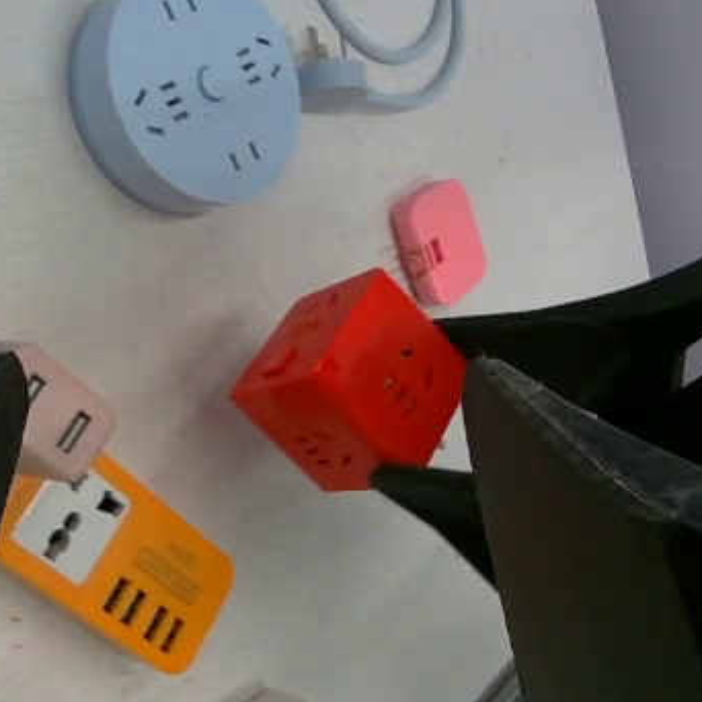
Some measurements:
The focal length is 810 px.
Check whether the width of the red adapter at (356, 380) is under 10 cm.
yep
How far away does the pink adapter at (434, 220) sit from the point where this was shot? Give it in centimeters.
approx. 44.8 cm
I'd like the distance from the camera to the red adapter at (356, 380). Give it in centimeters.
approx. 27.9 cm
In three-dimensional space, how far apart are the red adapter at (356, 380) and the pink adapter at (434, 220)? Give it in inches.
approx. 7.6 in
